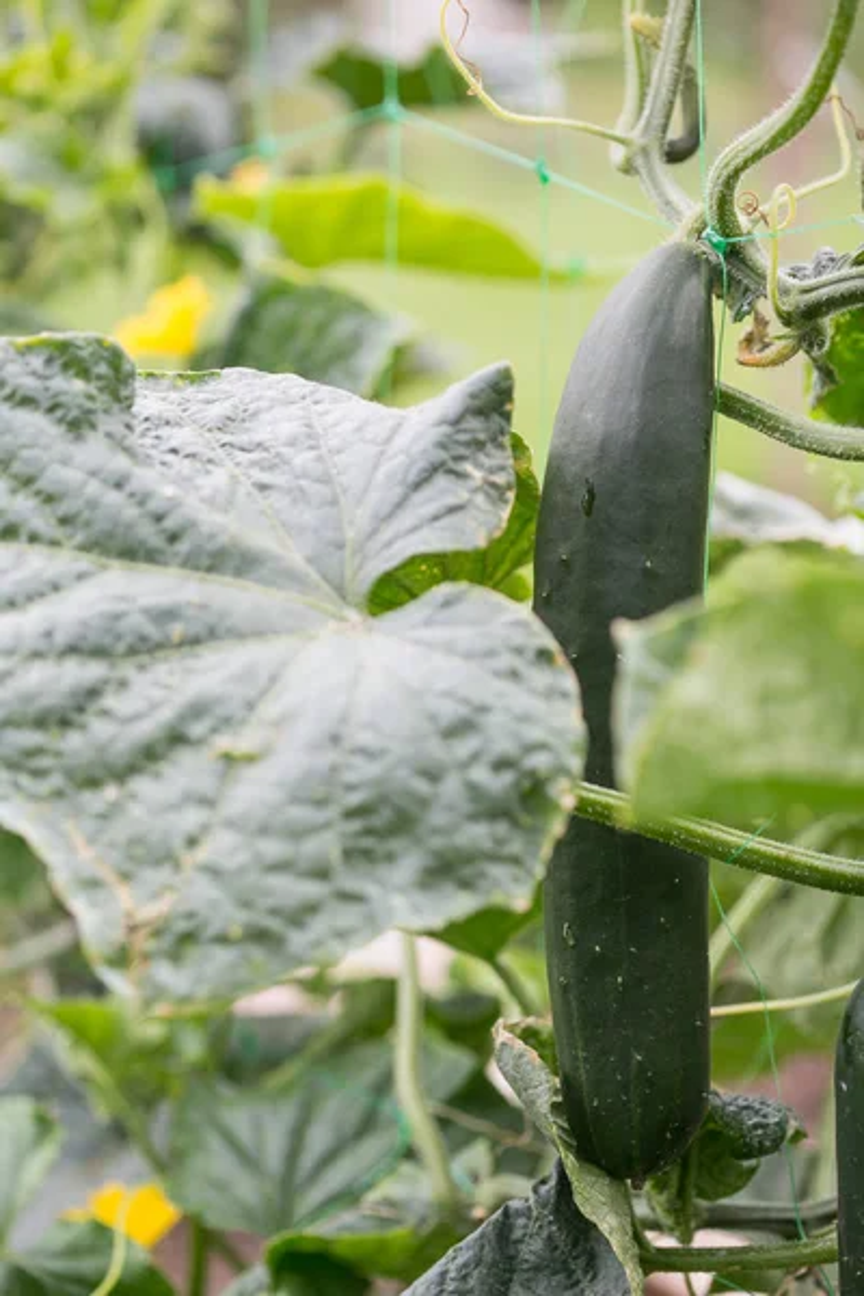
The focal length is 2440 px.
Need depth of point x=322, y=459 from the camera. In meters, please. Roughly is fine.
0.61 meters
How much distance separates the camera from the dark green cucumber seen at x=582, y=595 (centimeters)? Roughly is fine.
62 centimeters
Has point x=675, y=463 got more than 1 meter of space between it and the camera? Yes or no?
no
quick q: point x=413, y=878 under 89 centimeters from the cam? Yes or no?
yes
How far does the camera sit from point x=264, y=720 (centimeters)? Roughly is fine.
56 centimeters
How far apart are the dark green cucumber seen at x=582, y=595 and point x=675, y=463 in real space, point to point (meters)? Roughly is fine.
0.04 meters
